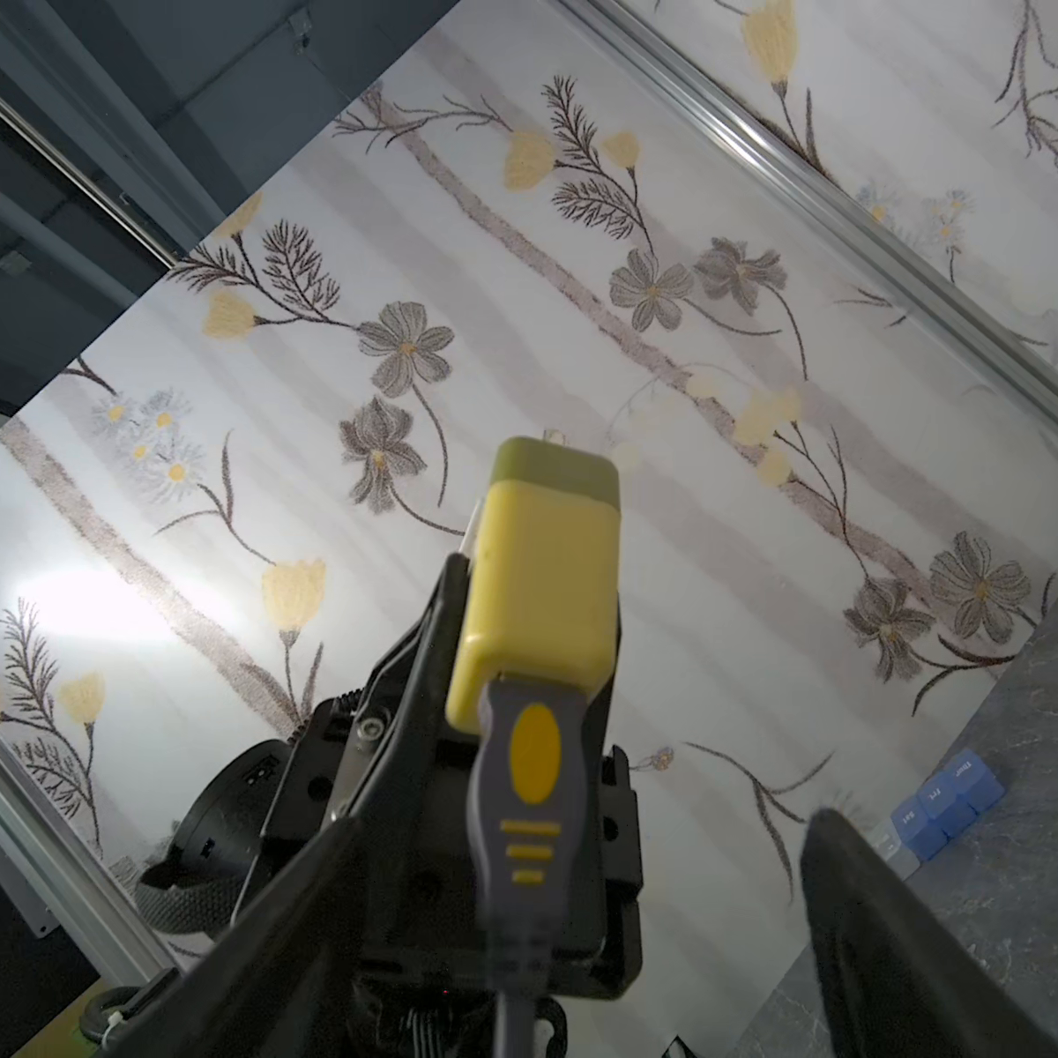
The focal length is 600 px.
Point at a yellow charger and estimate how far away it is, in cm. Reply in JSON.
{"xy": [547, 553], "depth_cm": 11.3}
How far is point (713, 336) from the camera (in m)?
0.693
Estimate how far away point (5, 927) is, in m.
0.646
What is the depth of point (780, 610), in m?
0.644
